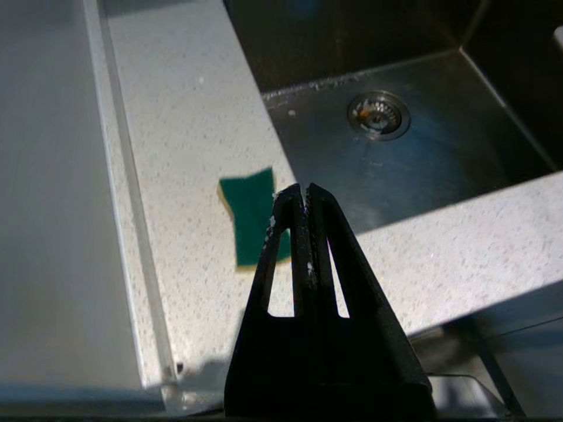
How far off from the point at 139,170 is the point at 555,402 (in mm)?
974

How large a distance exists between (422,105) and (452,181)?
0.555 feet

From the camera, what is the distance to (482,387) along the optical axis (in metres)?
0.841

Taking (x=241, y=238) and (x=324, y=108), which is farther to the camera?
(x=324, y=108)

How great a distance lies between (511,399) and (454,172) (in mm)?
663

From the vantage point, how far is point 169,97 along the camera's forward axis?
0.411m

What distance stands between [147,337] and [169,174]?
16.0 centimetres

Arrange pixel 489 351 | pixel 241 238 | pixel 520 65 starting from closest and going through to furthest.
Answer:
1. pixel 241 238
2. pixel 520 65
3. pixel 489 351

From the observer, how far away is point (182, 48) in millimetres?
438

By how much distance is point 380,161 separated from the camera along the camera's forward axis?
0.670 m

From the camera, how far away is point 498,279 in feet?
1.133

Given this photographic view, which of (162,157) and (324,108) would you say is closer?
(162,157)

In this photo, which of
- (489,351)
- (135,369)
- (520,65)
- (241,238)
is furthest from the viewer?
(489,351)

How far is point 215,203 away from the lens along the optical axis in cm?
36.5

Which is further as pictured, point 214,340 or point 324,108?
point 324,108

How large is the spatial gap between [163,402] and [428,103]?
676 mm

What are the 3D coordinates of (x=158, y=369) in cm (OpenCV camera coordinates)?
(-8.9, 11.5, 27.3)

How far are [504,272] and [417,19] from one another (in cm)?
52.3

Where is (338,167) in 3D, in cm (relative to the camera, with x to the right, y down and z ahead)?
(9.7, -7.4, 65.9)

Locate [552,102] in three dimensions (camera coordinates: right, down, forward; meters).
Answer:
(0.446, -0.178, 0.639)

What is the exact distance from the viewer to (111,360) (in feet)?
0.741

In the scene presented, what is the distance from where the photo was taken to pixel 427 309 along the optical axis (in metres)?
0.329

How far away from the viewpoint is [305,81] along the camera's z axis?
72.8 centimetres
